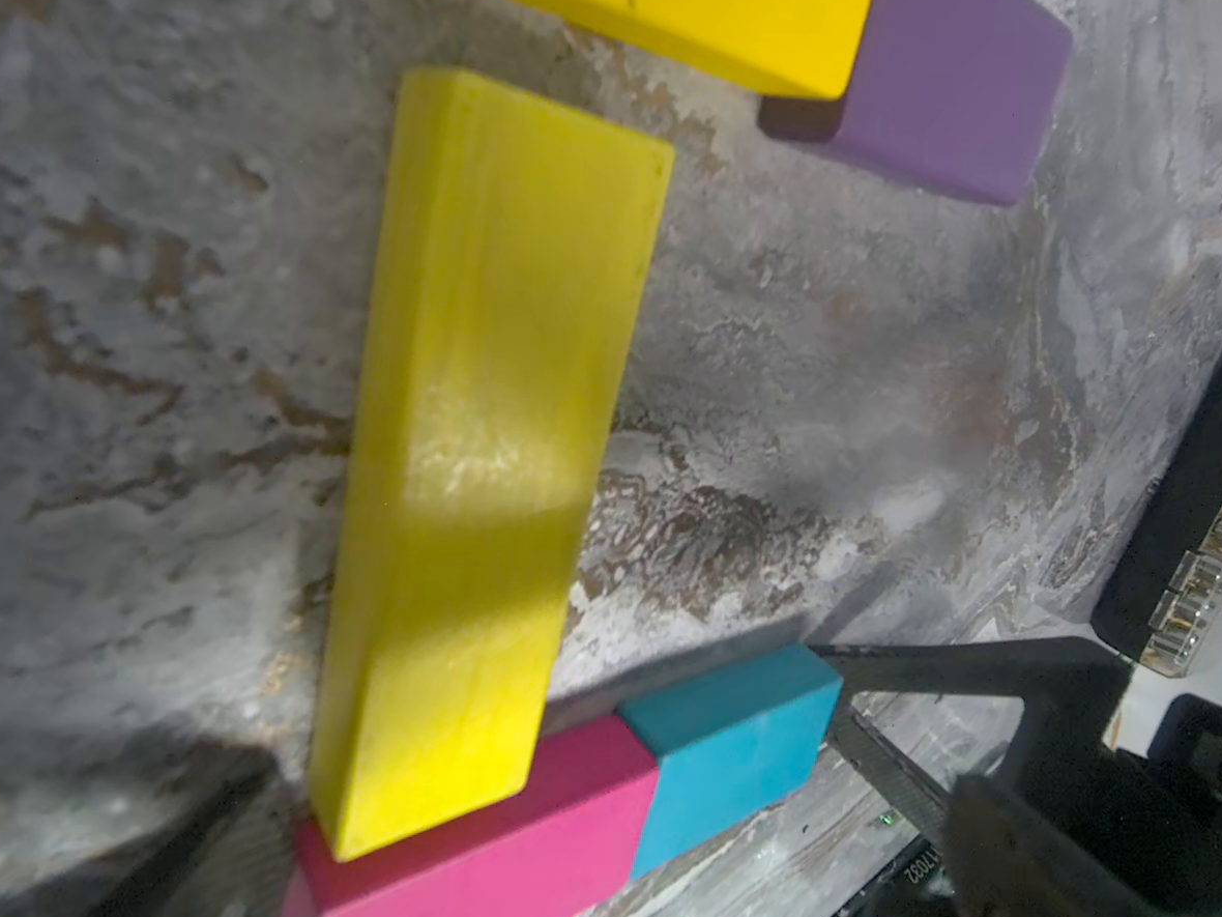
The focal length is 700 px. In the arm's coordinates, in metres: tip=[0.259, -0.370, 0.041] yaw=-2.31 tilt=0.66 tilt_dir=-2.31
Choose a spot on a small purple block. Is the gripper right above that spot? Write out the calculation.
Small purple block: pixel (936, 119)
Spot straight below the gripper: (551, 739)
Offset right in the image ≈ 0.074 m
Offset up in the image ≈ 0.079 m
Image right, in the arm's axes = (cos(yaw), sin(yaw)) = (cos(-2.31), sin(-2.31)) = (-0.674, -0.739)
Image up, in the arm's axes = (-sin(yaw), cos(yaw)) = (0.739, -0.674)
Move = offset right × image right + offset up × image up = 0.074 × (-0.674, -0.739) + 0.079 × (0.739, -0.674) = (0.009, -0.108) m
Goal = tip + move = (0.259, -0.370) + (0.009, -0.108) = (0.268, -0.478) m
Distance to move = √(0.009² + (-0.108)²) = 0.108 m
Lined up (within 0.02 m)? 0.108 ≥ 0.02, so no
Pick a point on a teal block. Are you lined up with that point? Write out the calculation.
Teal block: pixel (729, 733)
Spot straight below the gripper: (551, 739)
Offset right in the image ≈ 0.040 m
Offset up in the image ≈ -0.026 m
Image right, in the arm's axes = (cos(yaw), sin(yaw)) = (cos(-2.31), sin(-2.31)) = (-0.674, -0.739)
Image up, in the arm's axes = (-sin(yaw), cos(yaw)) = (0.739, -0.674)
Move = offset right × image right + offset up × image up = 0.040 × (-0.674, -0.739) + (-0.026) × (0.739, -0.674) = (-0.046, -0.012) m
Goal = tip + move = (0.259, -0.370) + (-0.046, -0.012) = (0.213, -0.382) m
Distance to move = √((-0.046)² + (-0.012)²) = 0.048 m
Lined up (within 0.02 m)? 0.048 ≥ 0.02, so no
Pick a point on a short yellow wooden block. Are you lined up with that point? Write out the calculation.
Short yellow wooden block: pixel (522, 219)
Spot straight below the gripper: (551, 739)
Offset right in the image ≈ -0.001 m
Offset up in the image ≈ 0.074 m
Image right, in the arm's axes = (cos(yaw), sin(yaw)) = (cos(-2.31), sin(-2.31)) = (-0.674, -0.739)
Image up, in the arm's axes = (-sin(yaw), cos(yaw)) = (0.739, -0.674)
Move = offset right × image right + offset up × image up = -0.001 × (-0.674, -0.739) + 0.074 × (0.739, -0.674) = (0.055, -0.049) m
Goal = tip + move = (0.259, -0.370) + (0.055, -0.049) = (0.314, -0.419) m
Distance to move = √(0.055² + (-0.049)²) = 0.074 m
Lined up (within 0.02 m)? 0.074 ≥ 0.02, so no
